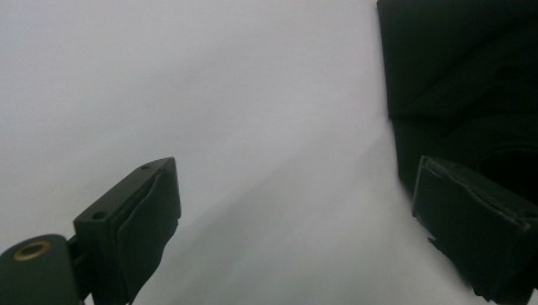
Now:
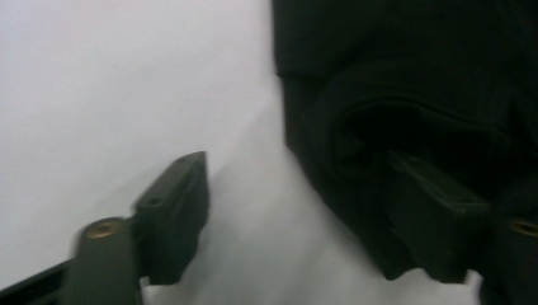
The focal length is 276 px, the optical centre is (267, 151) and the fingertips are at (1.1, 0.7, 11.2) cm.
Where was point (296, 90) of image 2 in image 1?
[408, 132]
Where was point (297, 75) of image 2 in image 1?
[409, 120]
